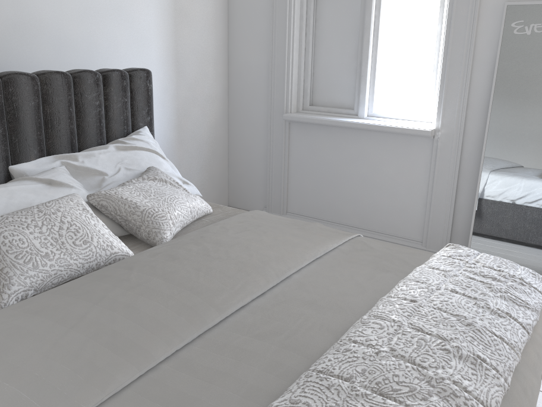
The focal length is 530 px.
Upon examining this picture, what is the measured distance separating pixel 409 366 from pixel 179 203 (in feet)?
4.24

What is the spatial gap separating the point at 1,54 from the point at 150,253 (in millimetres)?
1540

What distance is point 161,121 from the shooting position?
3.61 meters

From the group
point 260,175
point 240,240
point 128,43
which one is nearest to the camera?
point 240,240

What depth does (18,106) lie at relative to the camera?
2.22 metres

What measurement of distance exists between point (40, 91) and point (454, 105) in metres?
2.29

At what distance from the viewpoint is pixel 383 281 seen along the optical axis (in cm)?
174

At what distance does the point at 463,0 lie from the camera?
301 centimetres

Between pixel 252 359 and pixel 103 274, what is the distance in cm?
62

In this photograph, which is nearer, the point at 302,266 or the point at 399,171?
the point at 302,266

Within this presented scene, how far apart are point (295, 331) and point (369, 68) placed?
2.51 m

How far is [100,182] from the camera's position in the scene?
7.83 ft

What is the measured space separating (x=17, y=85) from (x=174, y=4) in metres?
1.61

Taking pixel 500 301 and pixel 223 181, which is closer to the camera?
pixel 500 301

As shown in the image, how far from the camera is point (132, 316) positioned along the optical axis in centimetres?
140

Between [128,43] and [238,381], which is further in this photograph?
[128,43]

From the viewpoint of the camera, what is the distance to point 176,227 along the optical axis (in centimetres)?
214

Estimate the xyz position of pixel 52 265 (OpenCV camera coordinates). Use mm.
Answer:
(-688, 196, 1659)

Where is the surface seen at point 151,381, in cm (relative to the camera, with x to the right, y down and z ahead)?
(-28, 41, 123)

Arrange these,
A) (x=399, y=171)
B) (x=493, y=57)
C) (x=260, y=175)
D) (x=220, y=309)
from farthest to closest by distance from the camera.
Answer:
1. (x=260, y=175)
2. (x=399, y=171)
3. (x=493, y=57)
4. (x=220, y=309)

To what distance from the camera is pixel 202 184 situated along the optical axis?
13.4 feet

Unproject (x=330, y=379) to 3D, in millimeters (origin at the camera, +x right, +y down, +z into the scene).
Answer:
(130, 381, 1149)

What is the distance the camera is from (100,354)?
126cm
